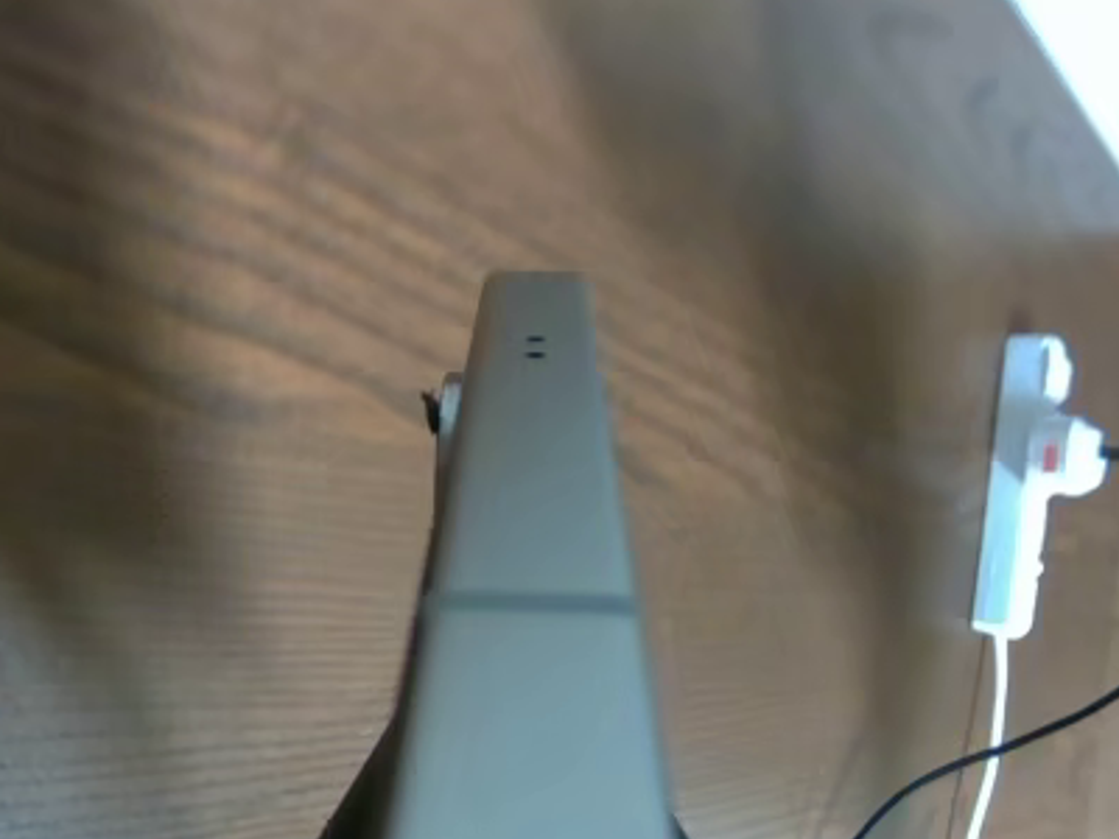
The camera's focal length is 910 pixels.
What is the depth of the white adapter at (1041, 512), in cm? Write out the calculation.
Actual span ≈ 20.1 cm
Opposite edges: (1028, 630), (1061, 341)
Span in the image = √((1061 - 1028)² + (630 - 341)²) = 291 px
Depth = focal length × actual span / span in the image = 910 × 20.1 / 291 = 62.9 cm
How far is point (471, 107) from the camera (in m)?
0.269
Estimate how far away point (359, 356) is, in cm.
24.8
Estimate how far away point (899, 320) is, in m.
0.495
